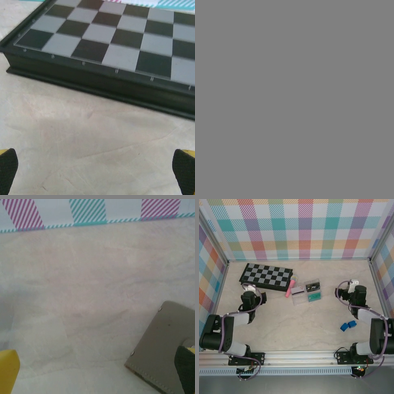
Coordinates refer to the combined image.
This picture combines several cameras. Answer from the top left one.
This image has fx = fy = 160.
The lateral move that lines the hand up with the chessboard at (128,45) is 4.5 cm right.
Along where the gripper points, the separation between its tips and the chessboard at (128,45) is 15.0 cm.
